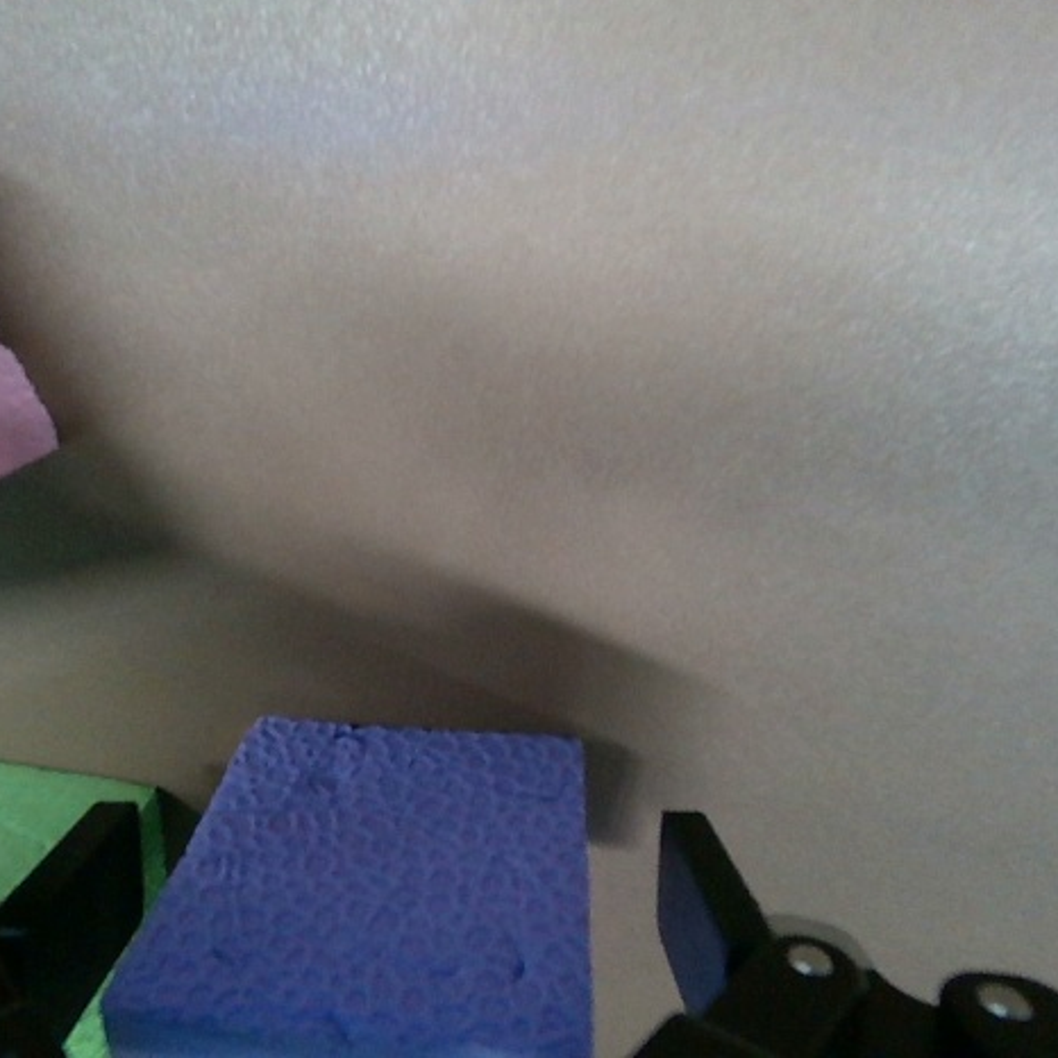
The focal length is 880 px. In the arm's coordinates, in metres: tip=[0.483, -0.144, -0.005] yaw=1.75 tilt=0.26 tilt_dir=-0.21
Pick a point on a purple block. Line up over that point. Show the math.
Purple block: at (375, 897)
Going straight down, the gripper lands at: (404, 841)
Error right in the image ~ 0.003 m
Error up in the image ~ 0.024 m (measured in the arm's xy plane; from this camera angle, the point appears below the landing spot)
Image right, in the arm's axes = (cos(yaw), sin(yaw)) = (cos(1.75), sin(1.75)) = (-0.178, 0.984)
Image up, in the arm's axes = (-sin(yaw), cos(yaw)) = (-0.984, -0.178)
Move = error right * image right + error up * image up = 0.003 * (-0.178, 0.984) + 0.024 * (-0.984, -0.178) = (-0.024, -0.001) m
Target = tip + move = (0.483, -0.144) + (-0.024, -0.001) = (0.459, -0.145) m
Length of the move = sqrt((-0.024)**2 + (-0.001)**2) = 0.024 m
Lined up before the move (within 0.02 m)? 0.024 >= 0.02, so no
